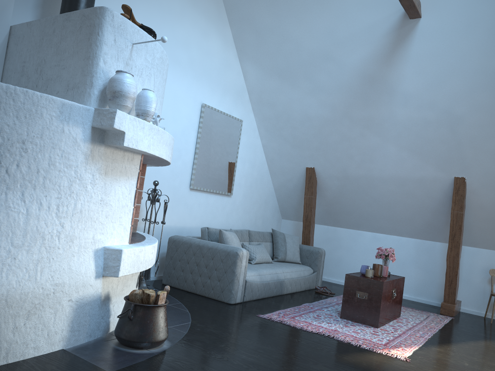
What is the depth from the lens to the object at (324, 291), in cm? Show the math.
Opposite edges: (315, 289), (335, 293)
Actual span parallel to the image plane ≈ 29.0 cm
Span in pixels = √((335 - 315)² + (293 - 289)²) = 20 px
Focal length ≈ 430 px
Depth = focal length × actual span / span in pixels = 430 × 29.0 / 20 = 623.5 cm
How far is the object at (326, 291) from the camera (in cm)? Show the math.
Opposite edges: (315, 291), (335, 294)
Actual span parallel to the image plane ≈ 29.2 cm
Span in pixels = √((335 - 315)² + (294 - 291)²) = 20 px
Depth = focal length × actual span / span in pixels = 430 × 29.2 / 20 = 627.8 cm
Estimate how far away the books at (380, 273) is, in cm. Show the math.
Opposite edges: (372, 271), (388, 271)
Actual span parallel to the image plane ≈ 20.9 cm
Span in pixels = 388 - 372 = 16 px
Depth = focal length × actual span / span in pixels = 430 × 20.9 / 16 = 561.7 cm
